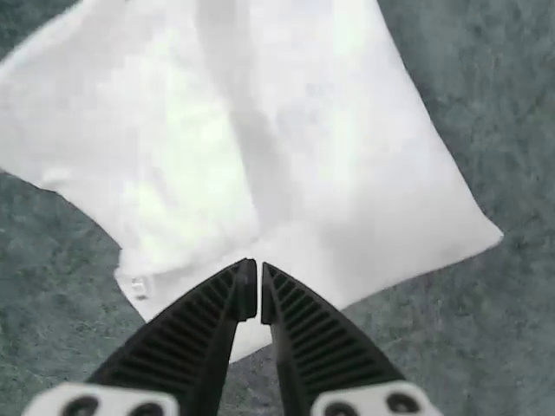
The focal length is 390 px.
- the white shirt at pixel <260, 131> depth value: 6.9 inches.
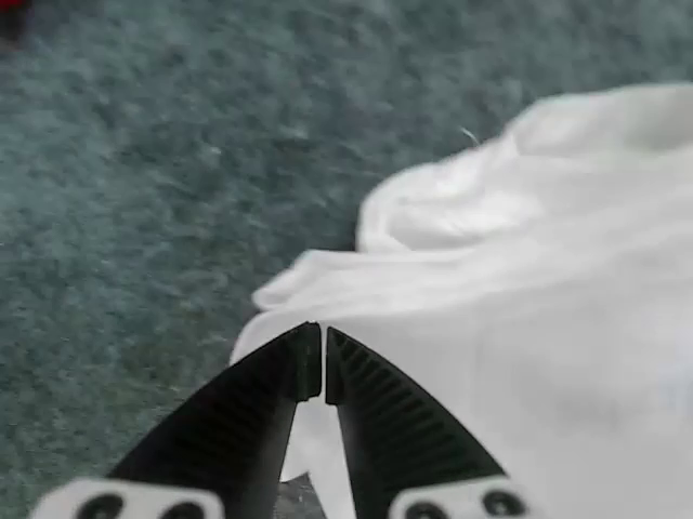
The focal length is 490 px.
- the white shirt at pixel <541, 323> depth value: 6.1 inches.
